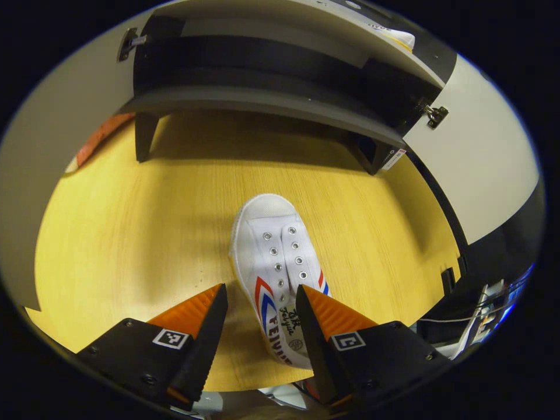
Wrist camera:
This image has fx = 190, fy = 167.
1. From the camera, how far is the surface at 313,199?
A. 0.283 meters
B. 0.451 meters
A
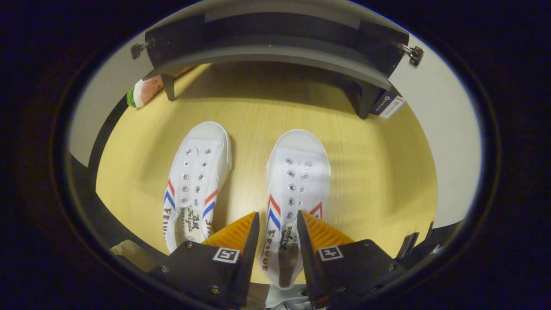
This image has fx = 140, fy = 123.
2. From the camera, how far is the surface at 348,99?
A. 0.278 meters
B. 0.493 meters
A
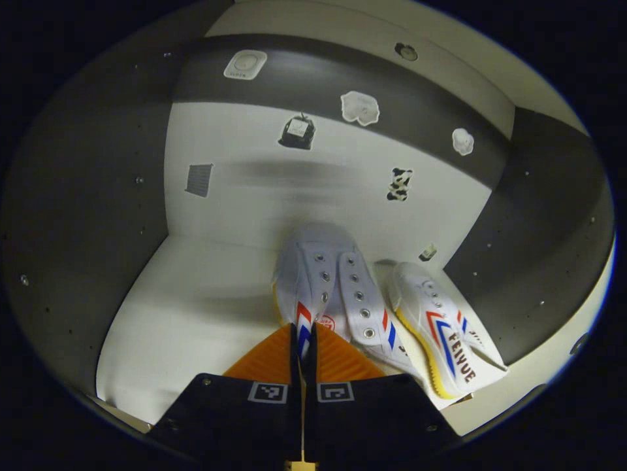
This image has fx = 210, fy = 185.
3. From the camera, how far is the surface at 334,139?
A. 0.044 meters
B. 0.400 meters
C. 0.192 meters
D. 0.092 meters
C
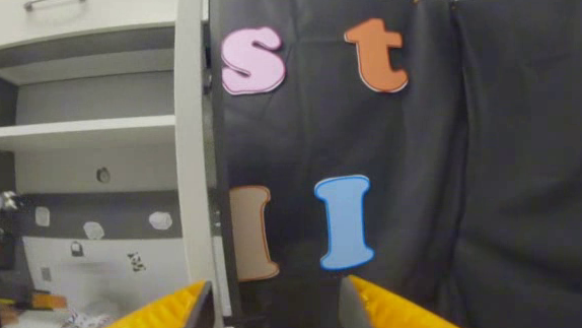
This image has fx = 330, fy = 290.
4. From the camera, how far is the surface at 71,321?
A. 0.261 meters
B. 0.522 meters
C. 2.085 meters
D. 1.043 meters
B
